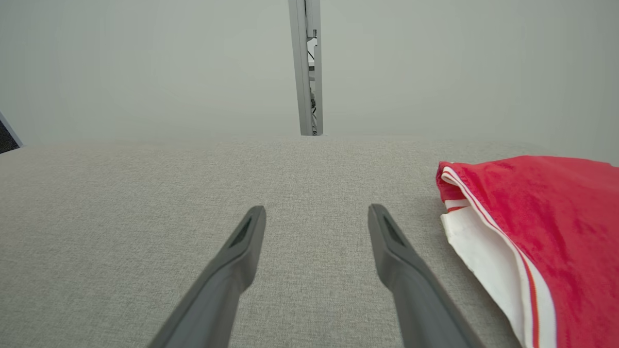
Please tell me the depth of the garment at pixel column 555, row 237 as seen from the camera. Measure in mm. About 165 millimetres.
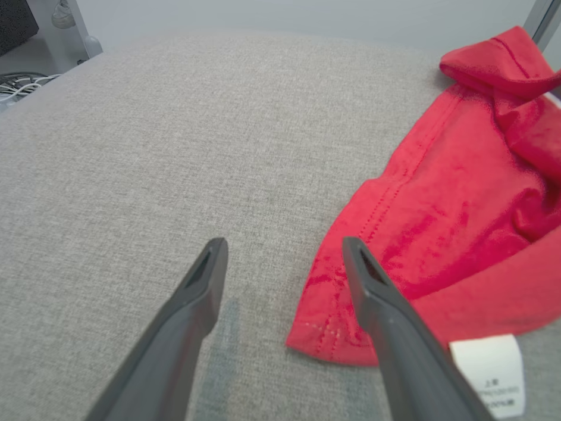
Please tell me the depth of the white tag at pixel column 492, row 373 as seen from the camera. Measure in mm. About 98 millimetres.
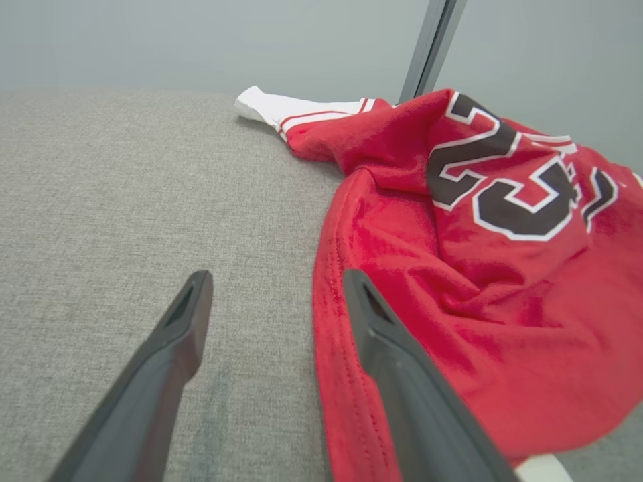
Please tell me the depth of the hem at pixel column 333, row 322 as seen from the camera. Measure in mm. About 146 millimetres.
